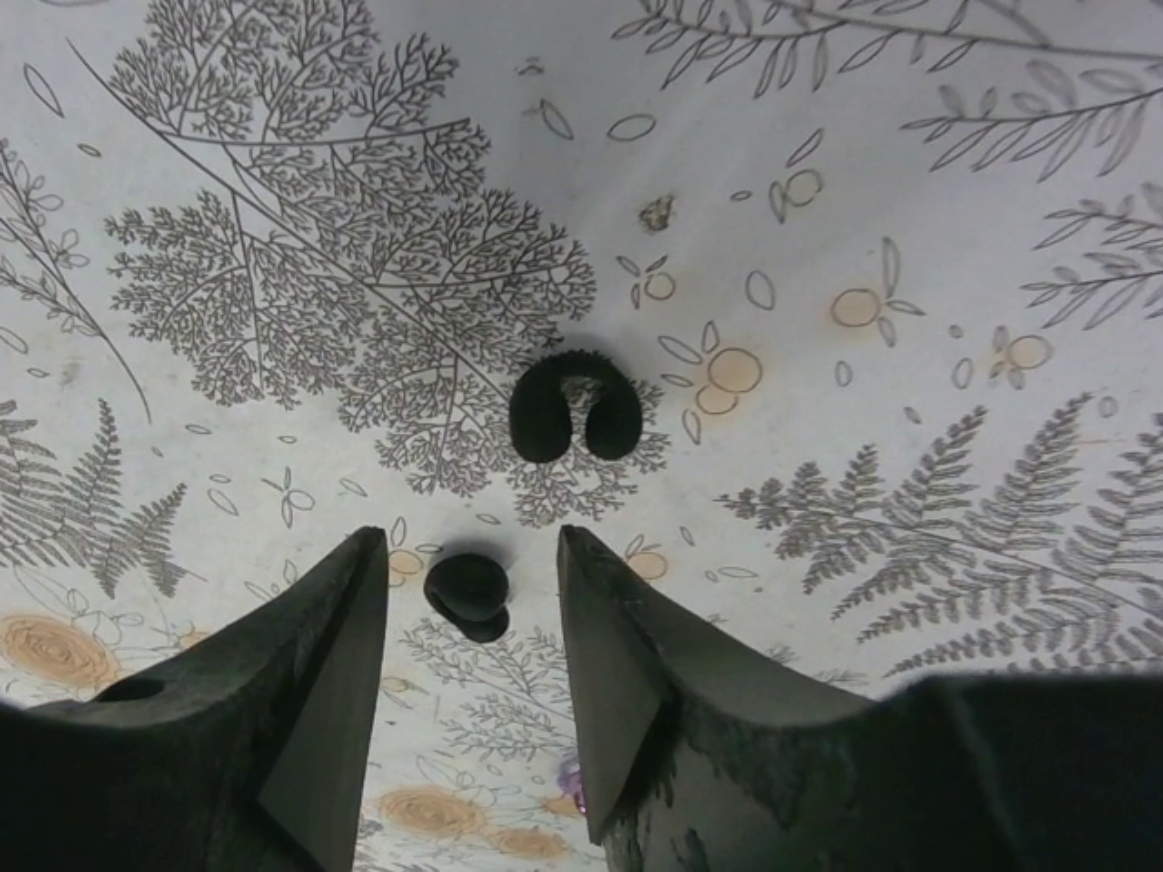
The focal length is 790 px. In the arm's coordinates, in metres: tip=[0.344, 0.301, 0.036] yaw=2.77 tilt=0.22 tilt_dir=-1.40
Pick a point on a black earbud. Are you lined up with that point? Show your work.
Black earbud: at (540, 409)
Spot straight below the gripper: (489, 439)
Error right in the image ≈ 0.011 m
Error up in the image ≈ 0.012 m
Image right, in the arm's axes = (cos(yaw), sin(yaw)) = (cos(2.77), sin(2.77)) = (-0.932, 0.363)
Image up, in the arm's axes = (-sin(yaw), cos(yaw)) = (-0.363, -0.932)
Move = error right × image right + error up × image up = 0.011 × (-0.932, 0.363) + 0.012 × (-0.363, -0.932) = (-0.015, -0.007) m
Target = tip + move = (0.344, 0.301) + (-0.015, -0.007) = (0.329, 0.294) m
Length of the move = √((-0.015)² + (-0.007)²) = 0.017 m
Lined up (within 0.02 m)? 0.017 < 0.02, so yes
